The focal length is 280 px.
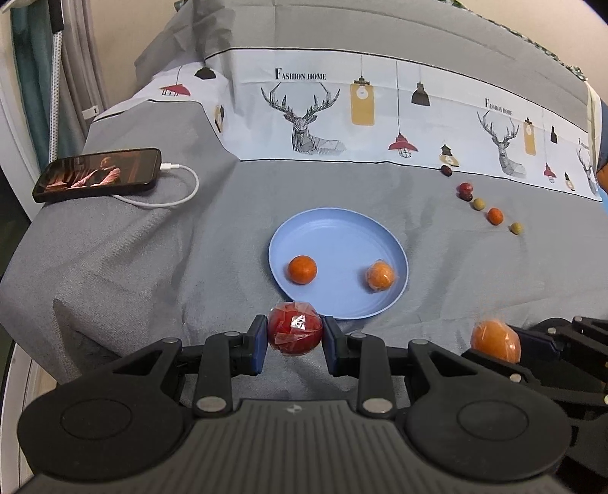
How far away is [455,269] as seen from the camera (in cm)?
41.8

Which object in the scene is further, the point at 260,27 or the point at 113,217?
the point at 260,27

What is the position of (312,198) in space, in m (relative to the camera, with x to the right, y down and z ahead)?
(0.030, -0.105, 0.521)

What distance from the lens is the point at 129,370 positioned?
75mm

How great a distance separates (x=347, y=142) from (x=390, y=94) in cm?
19.0

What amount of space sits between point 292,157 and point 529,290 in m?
0.573

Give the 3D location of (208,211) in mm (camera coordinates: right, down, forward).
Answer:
(-144, -70, 444)

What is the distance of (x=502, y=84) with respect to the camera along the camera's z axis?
596 millimetres

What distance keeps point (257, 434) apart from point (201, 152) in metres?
0.448

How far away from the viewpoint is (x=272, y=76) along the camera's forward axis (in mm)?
594

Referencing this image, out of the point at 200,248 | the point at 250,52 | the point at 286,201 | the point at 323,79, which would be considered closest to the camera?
the point at 200,248

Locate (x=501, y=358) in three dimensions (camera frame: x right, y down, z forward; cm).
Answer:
(13.2, 6.7, 13.7)

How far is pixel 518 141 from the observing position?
662mm

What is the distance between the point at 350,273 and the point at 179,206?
0.251 m

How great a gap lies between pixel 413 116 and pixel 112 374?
31.44 inches

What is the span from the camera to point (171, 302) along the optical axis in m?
0.283

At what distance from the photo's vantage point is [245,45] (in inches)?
21.29

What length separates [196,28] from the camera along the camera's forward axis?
545 mm

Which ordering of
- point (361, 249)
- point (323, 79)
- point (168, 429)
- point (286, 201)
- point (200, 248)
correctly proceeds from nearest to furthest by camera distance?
point (168, 429)
point (200, 248)
point (361, 249)
point (286, 201)
point (323, 79)

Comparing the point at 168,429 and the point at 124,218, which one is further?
the point at 124,218

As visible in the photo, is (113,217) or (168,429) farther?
(113,217)

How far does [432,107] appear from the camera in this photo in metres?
0.639

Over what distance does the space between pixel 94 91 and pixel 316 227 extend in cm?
91.1
